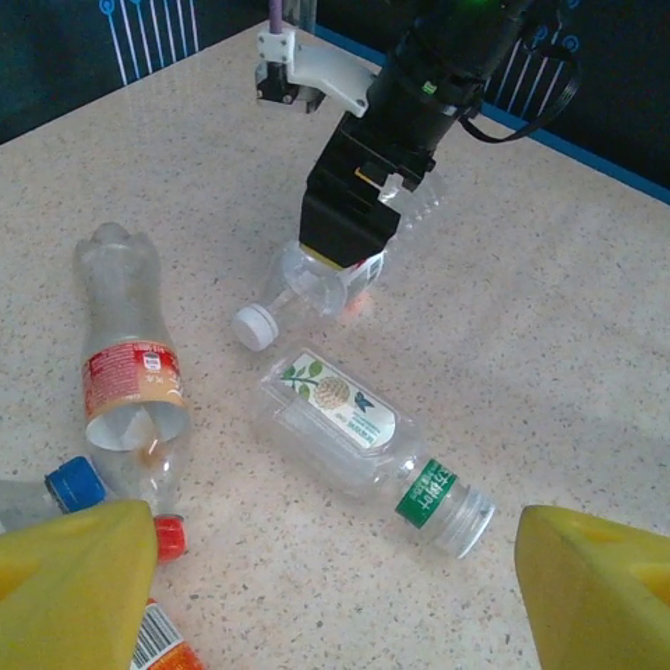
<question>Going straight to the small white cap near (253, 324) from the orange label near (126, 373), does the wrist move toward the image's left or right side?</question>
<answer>right</answer>
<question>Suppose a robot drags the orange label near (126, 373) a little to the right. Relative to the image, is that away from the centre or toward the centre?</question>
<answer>toward the centre</answer>
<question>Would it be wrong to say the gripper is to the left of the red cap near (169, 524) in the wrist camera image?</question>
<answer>yes</answer>
